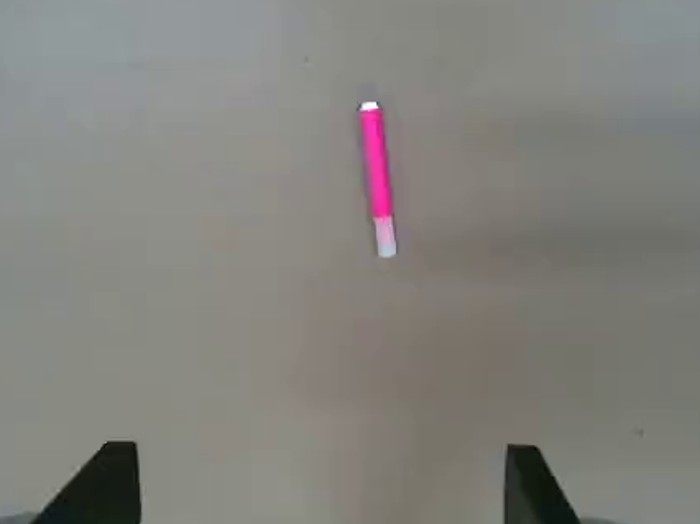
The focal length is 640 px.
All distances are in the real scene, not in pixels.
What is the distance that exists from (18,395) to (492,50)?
53.5cm

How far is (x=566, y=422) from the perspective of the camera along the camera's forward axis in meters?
0.61

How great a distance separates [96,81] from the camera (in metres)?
0.53

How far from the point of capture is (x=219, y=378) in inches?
23.75

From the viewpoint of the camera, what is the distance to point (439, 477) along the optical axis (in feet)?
2.07

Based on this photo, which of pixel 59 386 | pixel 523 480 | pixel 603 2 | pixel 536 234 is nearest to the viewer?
pixel 523 480

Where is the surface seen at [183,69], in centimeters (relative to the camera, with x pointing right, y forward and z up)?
(-13.8, 52.4, 15.9)

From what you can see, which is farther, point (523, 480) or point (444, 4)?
point (444, 4)

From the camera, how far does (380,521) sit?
0.65 m

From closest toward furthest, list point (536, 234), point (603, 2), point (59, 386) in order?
point (603, 2)
point (536, 234)
point (59, 386)

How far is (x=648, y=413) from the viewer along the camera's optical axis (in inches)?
23.90

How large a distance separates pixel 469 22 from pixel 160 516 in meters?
0.55

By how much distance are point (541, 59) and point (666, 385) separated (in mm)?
327

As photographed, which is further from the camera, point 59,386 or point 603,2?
point 59,386

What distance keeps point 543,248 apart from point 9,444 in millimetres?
542

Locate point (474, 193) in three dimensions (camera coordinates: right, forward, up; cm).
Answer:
(10.7, 54.8, 6.0)

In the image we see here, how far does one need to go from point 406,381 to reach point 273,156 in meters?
0.24

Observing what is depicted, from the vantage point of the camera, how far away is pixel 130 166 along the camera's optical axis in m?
0.55

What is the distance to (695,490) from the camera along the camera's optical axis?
63.1 centimetres

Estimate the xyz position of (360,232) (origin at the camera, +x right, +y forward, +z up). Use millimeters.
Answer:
(9, 560, 26)

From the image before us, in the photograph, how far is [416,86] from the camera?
524 mm

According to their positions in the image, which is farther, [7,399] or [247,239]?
[7,399]

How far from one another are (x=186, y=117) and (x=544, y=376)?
39.9 centimetres
